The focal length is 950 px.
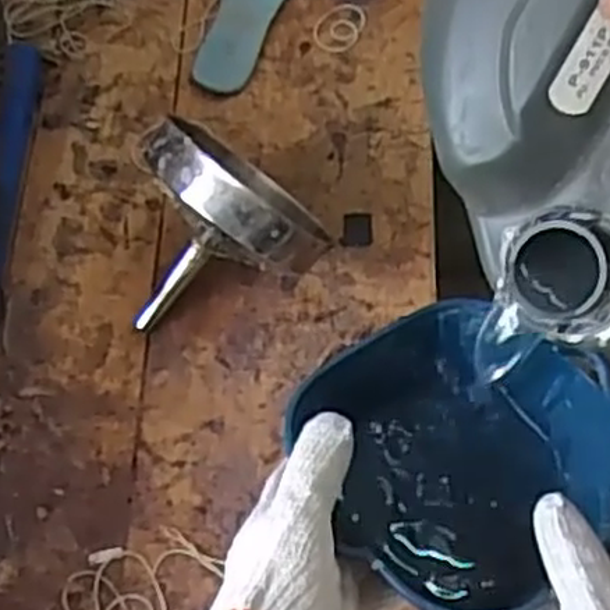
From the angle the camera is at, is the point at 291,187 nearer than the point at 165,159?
No

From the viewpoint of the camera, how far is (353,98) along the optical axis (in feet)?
2.907

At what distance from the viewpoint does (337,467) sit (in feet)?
1.681

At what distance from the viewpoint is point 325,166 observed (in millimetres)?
844

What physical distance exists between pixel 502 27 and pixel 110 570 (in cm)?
43.8

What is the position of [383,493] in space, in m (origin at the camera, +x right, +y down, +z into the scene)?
(0.050, 0.120, 0.598)

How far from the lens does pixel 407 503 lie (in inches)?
23.32

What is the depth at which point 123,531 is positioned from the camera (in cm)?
67.9

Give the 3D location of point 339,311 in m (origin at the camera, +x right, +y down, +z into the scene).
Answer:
(0.028, 0.005, 0.772)

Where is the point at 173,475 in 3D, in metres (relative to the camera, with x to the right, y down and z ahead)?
(-0.098, 0.127, 0.701)

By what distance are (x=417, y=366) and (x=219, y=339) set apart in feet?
0.646

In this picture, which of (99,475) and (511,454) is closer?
(511,454)

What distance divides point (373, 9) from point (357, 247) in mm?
272

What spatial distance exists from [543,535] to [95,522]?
33.8cm

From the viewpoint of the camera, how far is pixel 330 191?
0.830 metres

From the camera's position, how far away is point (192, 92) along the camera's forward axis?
891 millimetres

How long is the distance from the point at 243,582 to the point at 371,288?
360 mm

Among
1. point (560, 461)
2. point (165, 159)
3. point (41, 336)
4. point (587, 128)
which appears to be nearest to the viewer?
point (587, 128)

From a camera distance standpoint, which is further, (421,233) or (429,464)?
(421,233)

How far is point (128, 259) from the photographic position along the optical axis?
799 mm

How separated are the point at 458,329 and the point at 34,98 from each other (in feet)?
1.521

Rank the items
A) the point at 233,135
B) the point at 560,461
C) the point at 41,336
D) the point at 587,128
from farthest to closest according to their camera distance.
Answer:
1. the point at 233,135
2. the point at 41,336
3. the point at 560,461
4. the point at 587,128

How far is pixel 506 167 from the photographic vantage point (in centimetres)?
54.4
